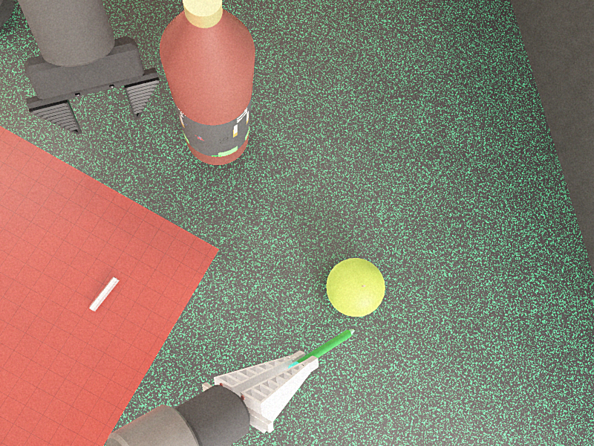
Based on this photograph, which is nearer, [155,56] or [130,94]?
[130,94]

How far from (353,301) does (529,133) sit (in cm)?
39.5

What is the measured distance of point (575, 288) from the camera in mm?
709

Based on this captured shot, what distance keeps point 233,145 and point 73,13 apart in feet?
0.781

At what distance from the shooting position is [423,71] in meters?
0.735

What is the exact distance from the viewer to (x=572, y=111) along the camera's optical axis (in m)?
0.693

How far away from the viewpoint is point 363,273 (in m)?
0.603

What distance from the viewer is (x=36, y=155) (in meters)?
0.643

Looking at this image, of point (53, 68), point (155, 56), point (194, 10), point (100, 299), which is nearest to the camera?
point (194, 10)

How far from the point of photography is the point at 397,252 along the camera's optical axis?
0.684 m

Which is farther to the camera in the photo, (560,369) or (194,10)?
(560,369)

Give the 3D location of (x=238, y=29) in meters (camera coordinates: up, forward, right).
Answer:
(0.171, 0.428, -0.052)

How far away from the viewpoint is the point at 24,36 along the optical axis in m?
0.667

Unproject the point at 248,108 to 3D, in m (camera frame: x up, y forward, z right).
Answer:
(0.128, 0.539, -0.054)

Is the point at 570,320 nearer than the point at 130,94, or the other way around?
the point at 130,94

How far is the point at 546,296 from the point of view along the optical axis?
701 millimetres

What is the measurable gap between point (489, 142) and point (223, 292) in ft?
1.483

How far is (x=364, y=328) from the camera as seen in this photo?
66.1 cm

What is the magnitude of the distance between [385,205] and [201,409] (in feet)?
1.250

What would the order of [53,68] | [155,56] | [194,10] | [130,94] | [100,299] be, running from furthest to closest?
[155,56]
[100,299]
[130,94]
[53,68]
[194,10]

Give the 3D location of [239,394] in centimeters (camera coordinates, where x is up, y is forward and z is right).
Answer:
(-17.8, 50.1, -6.0)

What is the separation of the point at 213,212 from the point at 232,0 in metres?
0.320

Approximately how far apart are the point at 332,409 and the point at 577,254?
16.85 inches
